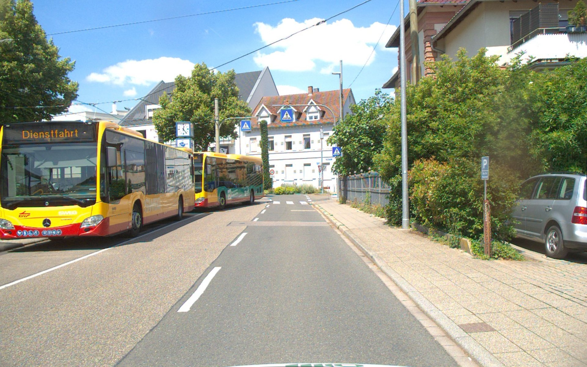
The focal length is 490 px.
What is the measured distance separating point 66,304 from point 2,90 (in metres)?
27.2

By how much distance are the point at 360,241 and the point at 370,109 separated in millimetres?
15477

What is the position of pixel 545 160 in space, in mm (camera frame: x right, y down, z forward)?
(6618, -509, 13196)

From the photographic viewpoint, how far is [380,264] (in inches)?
358

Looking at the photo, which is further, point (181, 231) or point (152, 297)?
point (181, 231)

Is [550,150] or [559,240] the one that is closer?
[559,240]

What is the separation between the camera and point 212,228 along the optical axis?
1639 cm

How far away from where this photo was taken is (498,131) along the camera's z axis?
45.1 ft

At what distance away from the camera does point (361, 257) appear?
10163 mm

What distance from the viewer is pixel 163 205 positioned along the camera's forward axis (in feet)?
56.0

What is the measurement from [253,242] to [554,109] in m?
8.56

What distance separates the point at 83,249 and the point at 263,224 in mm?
7301

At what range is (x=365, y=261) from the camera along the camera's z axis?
31.9 ft

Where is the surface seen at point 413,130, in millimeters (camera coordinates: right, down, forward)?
(3300, -1380, 14167)

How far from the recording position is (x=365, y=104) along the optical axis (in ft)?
95.1

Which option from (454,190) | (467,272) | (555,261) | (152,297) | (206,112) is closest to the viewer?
(152,297)

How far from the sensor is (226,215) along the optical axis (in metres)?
22.6

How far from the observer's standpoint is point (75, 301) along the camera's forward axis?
644cm

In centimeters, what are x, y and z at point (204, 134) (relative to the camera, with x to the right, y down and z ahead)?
(-842, -397, 4453)

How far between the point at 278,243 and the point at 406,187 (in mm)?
3891

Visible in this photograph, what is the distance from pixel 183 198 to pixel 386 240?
36.5 ft

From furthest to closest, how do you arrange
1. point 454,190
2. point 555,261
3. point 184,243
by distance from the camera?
point 184,243, point 454,190, point 555,261

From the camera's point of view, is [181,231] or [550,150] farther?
[181,231]
